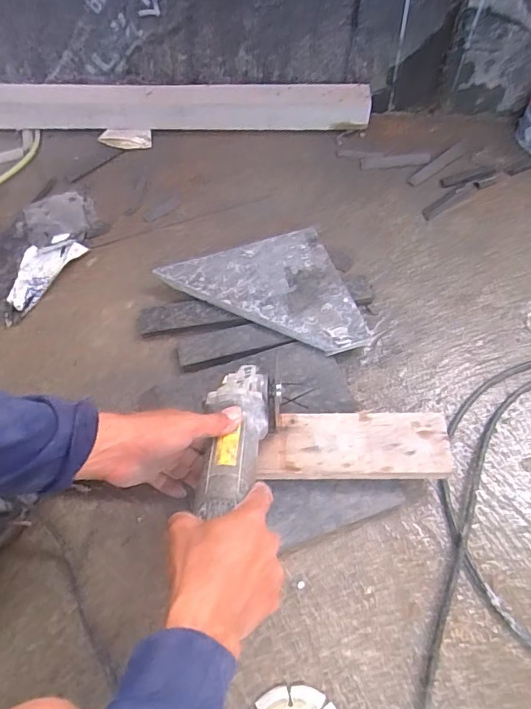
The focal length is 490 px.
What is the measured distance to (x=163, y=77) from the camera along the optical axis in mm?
1017

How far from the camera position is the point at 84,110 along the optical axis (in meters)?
0.963

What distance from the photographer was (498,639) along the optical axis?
53.0 cm

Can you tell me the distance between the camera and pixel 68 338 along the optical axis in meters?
0.760

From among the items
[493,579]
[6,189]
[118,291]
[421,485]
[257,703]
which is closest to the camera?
[257,703]

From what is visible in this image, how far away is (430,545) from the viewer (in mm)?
580

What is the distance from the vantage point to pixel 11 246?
2.715 ft

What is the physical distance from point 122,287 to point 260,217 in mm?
271

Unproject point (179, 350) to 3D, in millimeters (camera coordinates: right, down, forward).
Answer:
(-128, -5, 722)

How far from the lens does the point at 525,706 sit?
0.500 m

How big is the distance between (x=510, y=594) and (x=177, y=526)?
0.398 m

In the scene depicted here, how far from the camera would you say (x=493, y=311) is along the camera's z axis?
2.486 feet

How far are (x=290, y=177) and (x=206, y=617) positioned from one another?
0.783 metres

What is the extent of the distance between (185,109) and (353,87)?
0.334 m

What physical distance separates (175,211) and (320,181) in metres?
0.277

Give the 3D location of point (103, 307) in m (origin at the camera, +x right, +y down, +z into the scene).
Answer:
(-0.260, -0.075, 0.787)

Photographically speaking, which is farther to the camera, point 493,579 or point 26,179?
point 26,179

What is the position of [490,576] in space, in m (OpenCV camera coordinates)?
(0.259, 0.255, 0.564)

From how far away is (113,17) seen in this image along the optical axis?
937 mm

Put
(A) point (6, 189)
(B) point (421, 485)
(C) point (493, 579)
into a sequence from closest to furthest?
(C) point (493, 579) → (B) point (421, 485) → (A) point (6, 189)

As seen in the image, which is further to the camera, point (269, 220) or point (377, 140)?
point (377, 140)

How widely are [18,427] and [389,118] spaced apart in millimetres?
948

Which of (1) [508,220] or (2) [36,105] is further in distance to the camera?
(2) [36,105]
